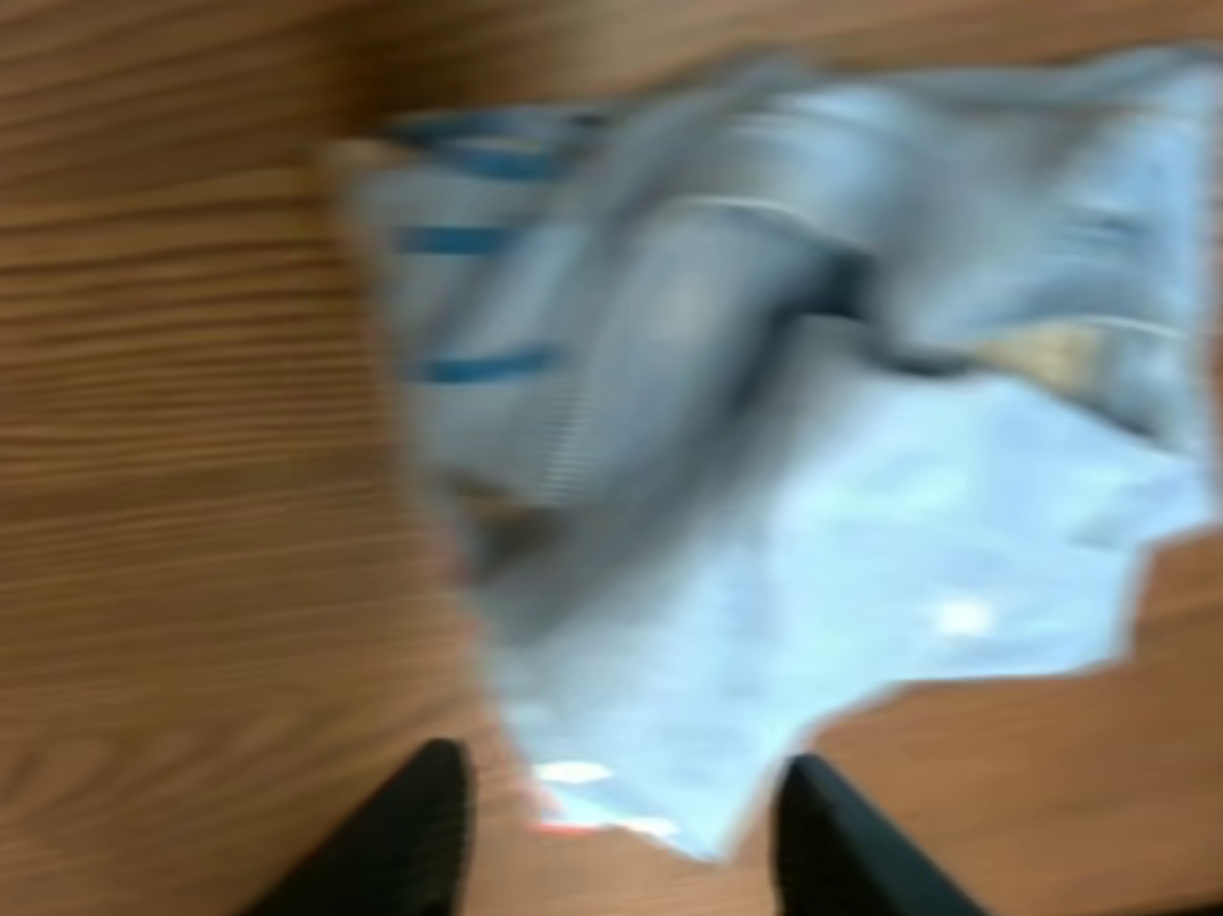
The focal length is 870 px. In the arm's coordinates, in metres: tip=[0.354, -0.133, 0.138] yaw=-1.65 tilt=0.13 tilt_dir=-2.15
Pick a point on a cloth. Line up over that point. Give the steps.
Cloth: at (799, 309)
Where the gripper would land: (572, 422)
Offset right in the picture ≈ 0.047 m
Offset up in the picture ≈ 0.020 m
Picture right, in the arm's axes = (cos(yaw), sin(yaw)) = (cos(-1.65), sin(-1.65)) = (-0.079, -0.997)
Picture up, in the arm's axes = (-sin(yaw), cos(yaw)) = (0.997, -0.079)
Move = offset right * picture right + offset up * picture up = 0.047 * (-0.079, -0.997) + 0.020 * (0.997, -0.079) = (0.016, -0.048) m
Goal = tip + move = (0.354, -0.133) + (0.016, -0.048) = (0.370, -0.181) m
Distance to move = sqrt(0.016^2 + (-0.048)^2) = 0.051 m
Lined up to begin with (within 0.02 m)? 0.051 >= 0.02, so no
